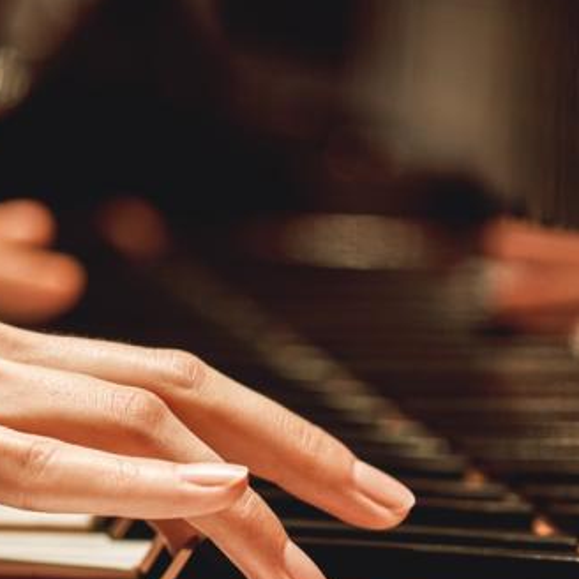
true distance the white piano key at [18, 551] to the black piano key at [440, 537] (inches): 4
